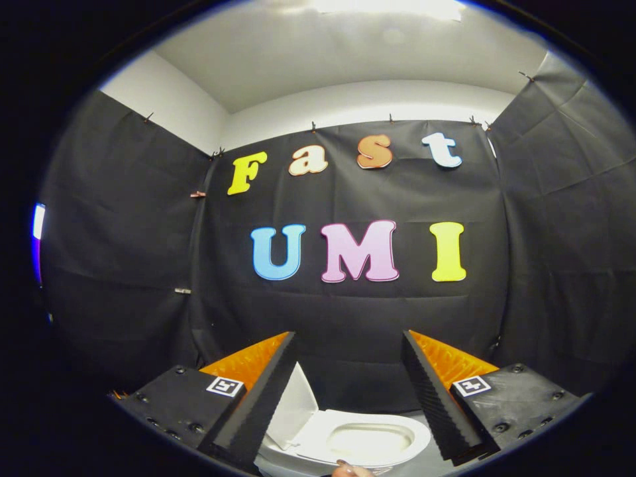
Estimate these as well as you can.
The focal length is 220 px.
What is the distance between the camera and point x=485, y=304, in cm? 72.0 centimeters
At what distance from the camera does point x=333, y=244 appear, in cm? 103.4 centimeters
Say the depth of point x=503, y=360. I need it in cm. 58.4 centimeters
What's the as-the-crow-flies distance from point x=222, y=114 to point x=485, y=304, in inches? 123.4 inches
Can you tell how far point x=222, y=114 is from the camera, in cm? 203.2 centimeters
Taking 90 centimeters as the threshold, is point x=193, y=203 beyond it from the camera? Yes
